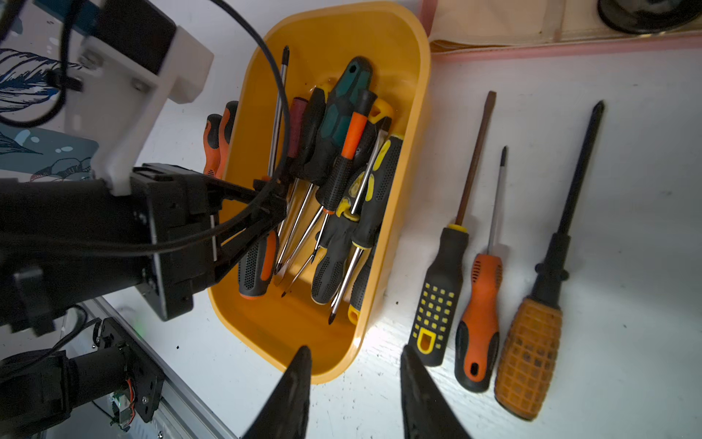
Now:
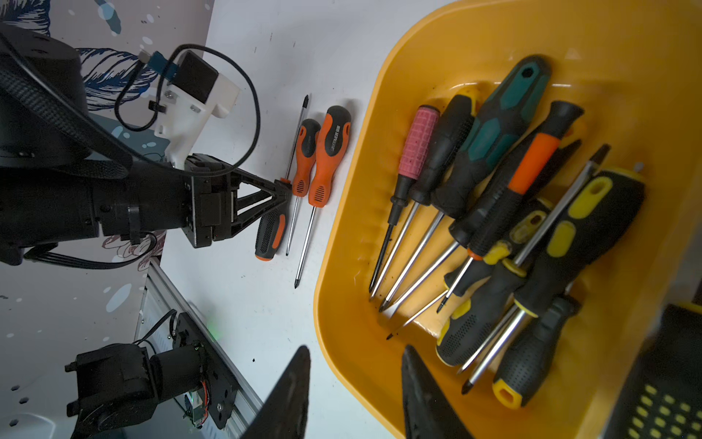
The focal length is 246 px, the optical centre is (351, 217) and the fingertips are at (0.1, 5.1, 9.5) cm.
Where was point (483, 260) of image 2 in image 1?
[336, 214]
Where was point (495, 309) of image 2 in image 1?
[341, 249]
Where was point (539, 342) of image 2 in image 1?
[368, 268]
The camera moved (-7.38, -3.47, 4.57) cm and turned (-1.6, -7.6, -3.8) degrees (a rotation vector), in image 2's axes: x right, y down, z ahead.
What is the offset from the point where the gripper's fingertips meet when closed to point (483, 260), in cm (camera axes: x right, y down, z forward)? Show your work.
Same point in image 1: (336, 214)
Lens distortion: small
With the camera's turn undone = (336, 214) rotated by (1.6, 7.6, 3.8) degrees = (369, 207)
Parallax in x = 369 - 483 = -114 px
Pixels from centre = 369 - 351 = 18 px
Depth = (focal length * move right - pixels from centre * move ahead) / parallax = (246 * (-7.38) - 18 * 4.57) / (-114) = (-1815.48 - 82.26) / (-114) = -1897.74 / (-114) = 16.6 cm
Right of the camera ≈ 8.9 cm
Down from the camera ≈ 2.7 cm
From the fingertips = (right, down, depth) - fingertips = (8.9, 2.7, 16.6) - (0.1, 5.1, 9.5) = (8.8, -2.4, 7.1) cm
Between the fingers? no
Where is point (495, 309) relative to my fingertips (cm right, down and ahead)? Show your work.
Same point in image 1: (341, 249)
Lens distortion: small
With the camera's turn undone = (341, 249) rotated by (1.6, 7.6, 3.8) degrees = (372, 242)
Parallax in x = 372 - 495 = -123 px
Pixels from centre = 372 - 351 = 21 px
Depth = (focal length * move right - pixels from centre * move ahead) / parallax = (246 * (-7.38) - 21 * 4.57) / (-123) = (-1815.48 - 95.97) / (-123) = -1911.45 / (-123) = 15.5 cm
Right of the camera ≈ 9.1 cm
Down from the camera ≈ 5.4 cm
From the fingertips = (right, down, depth) - fingertips = (9.1, 5.4, 15.5) - (0.1, 5.1, 9.5) = (9.0, 0.3, 6.0) cm
Between the fingers? no
